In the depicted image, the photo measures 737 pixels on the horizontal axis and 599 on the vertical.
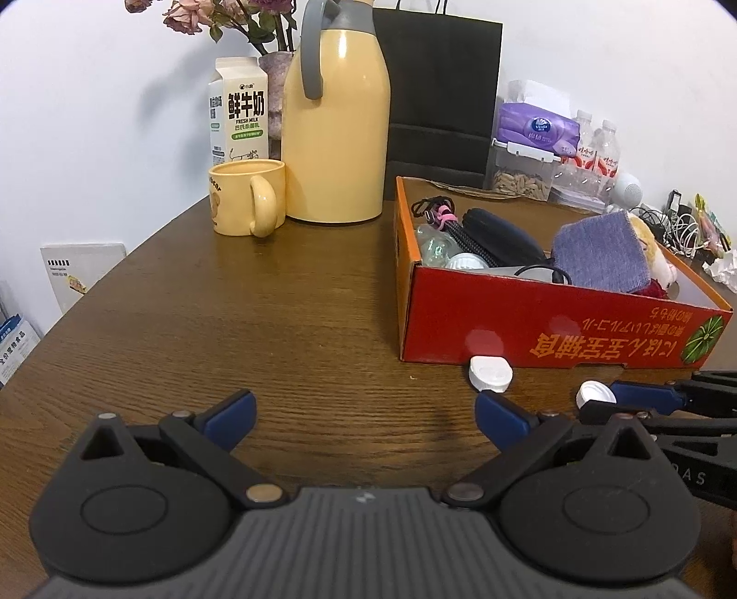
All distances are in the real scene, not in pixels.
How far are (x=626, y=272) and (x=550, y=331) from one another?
8.8cm

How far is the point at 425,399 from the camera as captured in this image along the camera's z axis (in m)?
0.197

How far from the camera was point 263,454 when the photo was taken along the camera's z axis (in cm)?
15.8

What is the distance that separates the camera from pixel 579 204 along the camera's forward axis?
49.7 centimetres

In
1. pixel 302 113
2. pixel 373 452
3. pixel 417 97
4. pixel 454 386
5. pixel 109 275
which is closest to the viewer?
pixel 373 452

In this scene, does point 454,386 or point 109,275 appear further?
point 109,275

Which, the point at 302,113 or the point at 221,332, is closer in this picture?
the point at 221,332

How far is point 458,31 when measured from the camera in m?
0.383

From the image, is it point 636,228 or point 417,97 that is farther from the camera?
point 417,97

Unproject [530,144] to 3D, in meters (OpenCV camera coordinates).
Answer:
(0.258, -0.256, 0.451)

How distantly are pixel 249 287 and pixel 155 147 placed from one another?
57.6 centimetres

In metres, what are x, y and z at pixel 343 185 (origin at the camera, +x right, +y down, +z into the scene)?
(-0.027, -0.148, 0.396)

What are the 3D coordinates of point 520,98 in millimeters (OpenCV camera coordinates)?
(265, -360, 467)

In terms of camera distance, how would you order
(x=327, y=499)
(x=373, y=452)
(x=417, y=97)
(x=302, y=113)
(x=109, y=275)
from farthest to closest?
1. (x=417, y=97)
2. (x=302, y=113)
3. (x=109, y=275)
4. (x=373, y=452)
5. (x=327, y=499)

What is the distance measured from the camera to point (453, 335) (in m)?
0.204

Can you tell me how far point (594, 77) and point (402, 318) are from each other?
2.268 ft

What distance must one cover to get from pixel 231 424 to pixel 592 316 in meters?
0.213

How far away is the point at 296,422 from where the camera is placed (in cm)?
17.7

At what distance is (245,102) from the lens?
0.408 metres

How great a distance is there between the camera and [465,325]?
20.0cm

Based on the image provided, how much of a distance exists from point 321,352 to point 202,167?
60.0 cm

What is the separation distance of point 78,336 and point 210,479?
0.256m

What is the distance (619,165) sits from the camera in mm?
560
